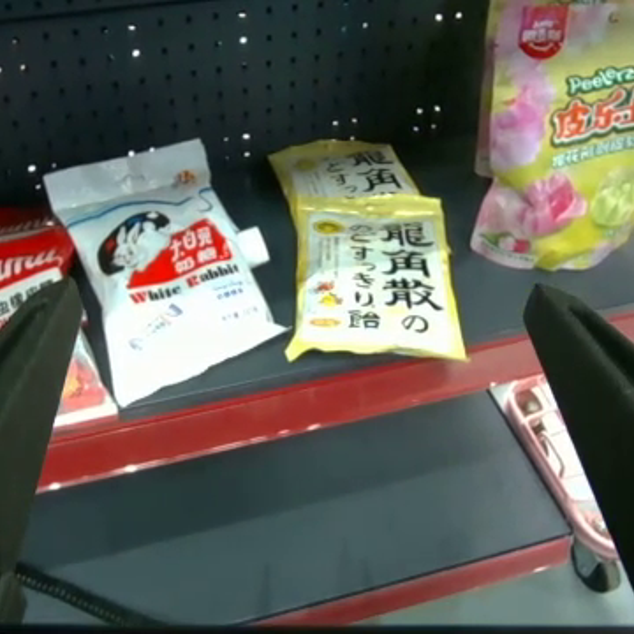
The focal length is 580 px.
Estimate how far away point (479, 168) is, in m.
0.594
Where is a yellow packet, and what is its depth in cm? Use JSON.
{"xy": [375, 309], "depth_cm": 44.1}
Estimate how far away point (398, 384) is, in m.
0.441
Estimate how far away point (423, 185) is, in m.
0.591
